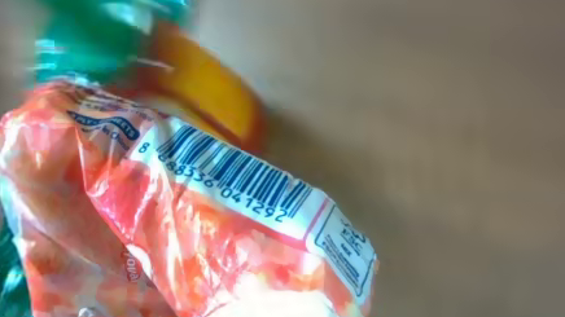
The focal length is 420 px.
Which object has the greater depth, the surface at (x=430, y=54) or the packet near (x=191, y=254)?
The surface at (x=430, y=54) is the more distant one.

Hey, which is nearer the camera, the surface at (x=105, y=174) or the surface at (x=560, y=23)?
the surface at (x=105, y=174)

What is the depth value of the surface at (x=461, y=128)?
Estimated at 27 cm.

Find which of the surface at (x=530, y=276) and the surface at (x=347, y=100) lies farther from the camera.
the surface at (x=347, y=100)

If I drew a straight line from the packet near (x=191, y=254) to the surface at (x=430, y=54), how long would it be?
Close to 25 cm.

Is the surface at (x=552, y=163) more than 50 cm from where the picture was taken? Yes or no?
No

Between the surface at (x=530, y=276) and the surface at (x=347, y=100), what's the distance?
Just about 14 cm.

